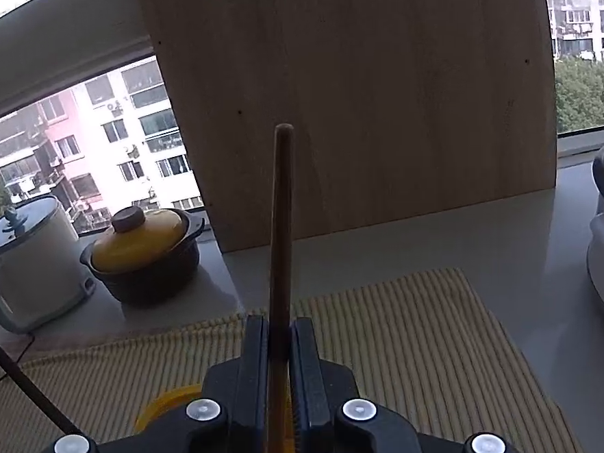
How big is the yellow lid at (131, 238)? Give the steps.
Physical span ≈ 14.2 cm
Edge pixels: (91, 263), (175, 212)
Span in the image = √((175 − 91)² + (263 − 212)²) = 98 px
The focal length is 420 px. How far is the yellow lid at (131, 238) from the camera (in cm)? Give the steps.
Depth = focal length × physical span ÷ span in the image = 420 × 14.2 ÷ 98 = 60.9 cm
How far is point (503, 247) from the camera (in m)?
0.491
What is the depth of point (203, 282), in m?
0.598
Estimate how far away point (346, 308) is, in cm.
47.2
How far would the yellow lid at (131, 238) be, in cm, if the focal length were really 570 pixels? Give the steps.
Depth = focal length × physical span ÷ span in the image = 570 × 14.2 ÷ 98 = 82.6 cm
